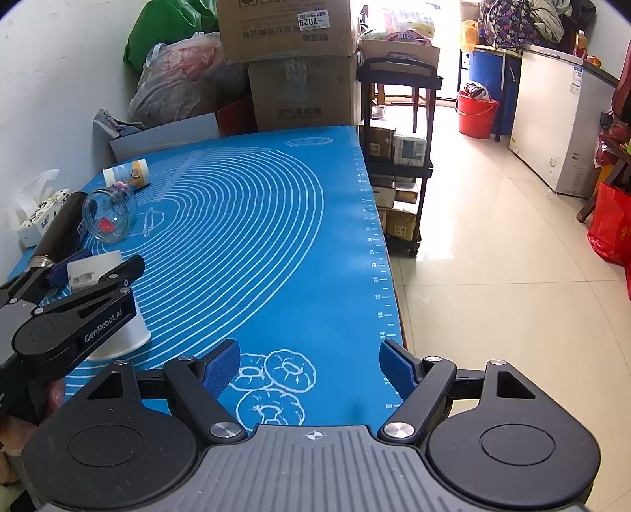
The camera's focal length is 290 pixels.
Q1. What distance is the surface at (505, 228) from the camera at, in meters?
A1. 1.007 m.

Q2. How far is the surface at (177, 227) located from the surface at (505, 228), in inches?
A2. 45.8 in.

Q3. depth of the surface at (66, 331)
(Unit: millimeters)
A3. 110 mm.

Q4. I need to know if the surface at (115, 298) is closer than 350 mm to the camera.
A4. Yes.

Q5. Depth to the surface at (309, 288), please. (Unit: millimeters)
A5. 261 mm.

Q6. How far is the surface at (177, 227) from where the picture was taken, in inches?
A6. 14.0 in.

